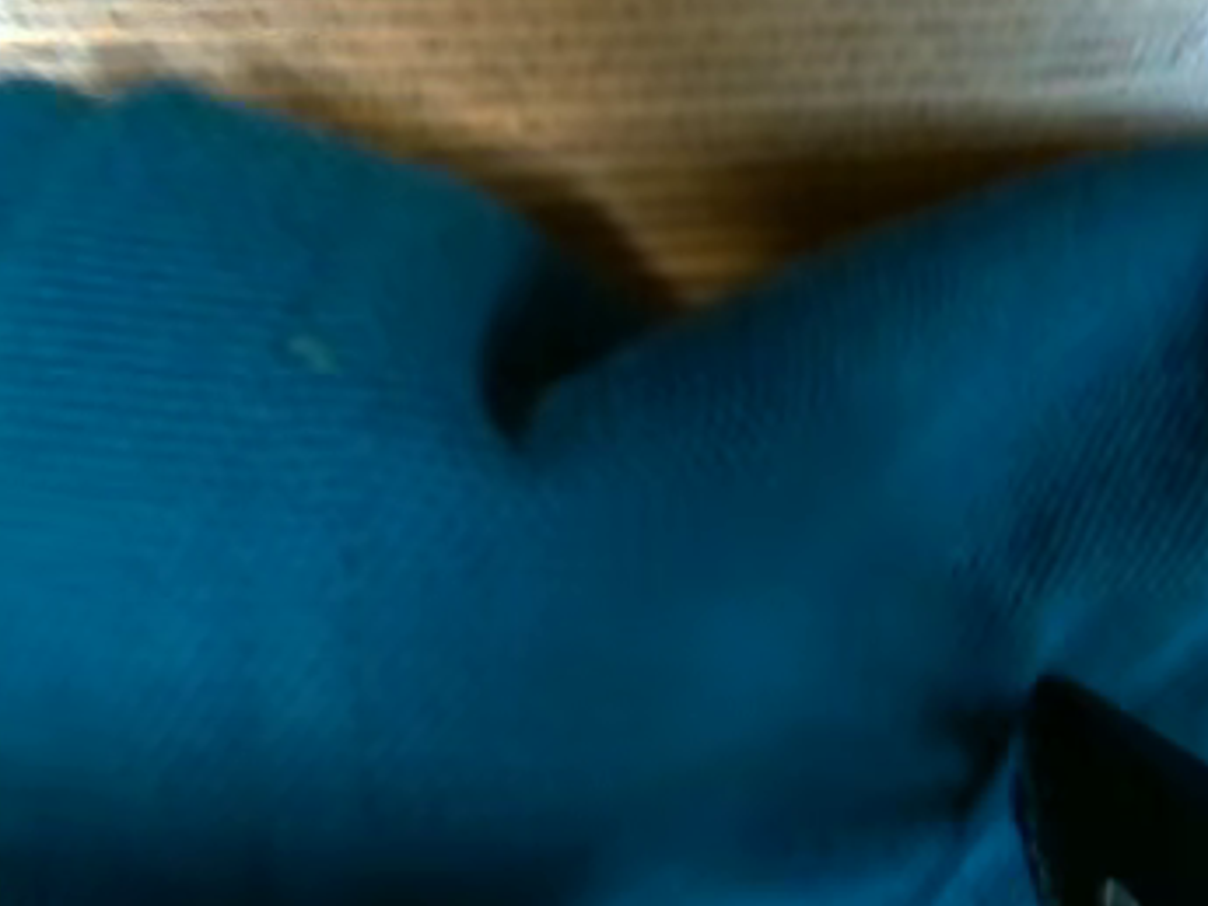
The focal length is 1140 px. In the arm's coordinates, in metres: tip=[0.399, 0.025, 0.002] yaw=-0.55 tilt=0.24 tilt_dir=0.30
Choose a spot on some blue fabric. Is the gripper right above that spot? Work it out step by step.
Blue fabric: pixel (509, 606)
Going straight down, the gripper lands at: (550, 737)
Offset right in the image ≈ -0.004 m
Offset up in the image ≈ 0.014 m
Image right, in the arm's axes = (cos(yaw), sin(yaw)) = (cos(-0.55), sin(-0.55)) = (0.853, -0.523)
Image up, in the arm's axes = (-sin(yaw), cos(yaw)) = (0.523, 0.853)
Move = offset right × image right + offset up × image up = -0.004 × (0.853, -0.523) + 0.014 × (0.523, 0.853) = (0.004, 0.014) m
New position = tip + move = (0.399, 0.025) + (0.004, 0.014) = (0.403, 0.039) m
Distance to move = √(0.004² + 0.014²) = 0.015 m
Lined up (within 0.02 m)? 0.015 < 0.02, so yes
